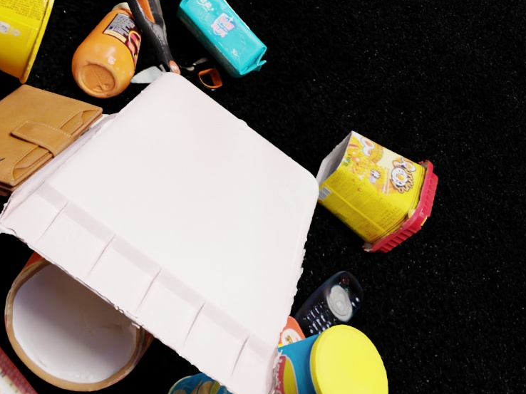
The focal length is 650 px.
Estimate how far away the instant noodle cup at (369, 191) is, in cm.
83.8
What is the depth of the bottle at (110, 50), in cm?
73.4
